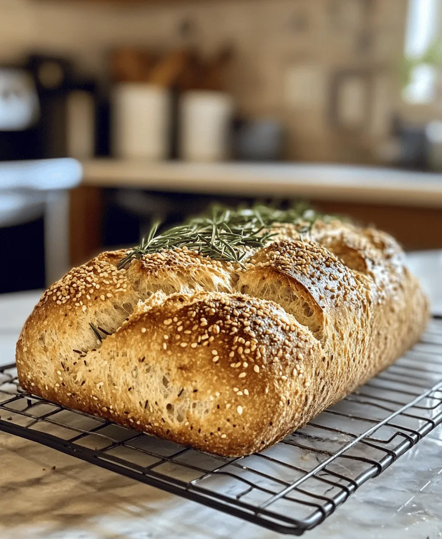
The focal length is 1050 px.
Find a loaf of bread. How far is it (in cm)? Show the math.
Position in the image: (224, 334)
Opposite edges: (16, 363), (424, 301)
Span in pixels = √((424 − 16)² + (363 − 301)²) = 413 px
Real span ≈ 22.0 cm
Depth = focal length × real span / span in pixels = 1050 × 22.0 / 413 = 55.9 cm
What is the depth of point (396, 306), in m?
0.620
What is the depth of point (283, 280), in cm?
56.6
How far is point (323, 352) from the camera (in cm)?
55.9
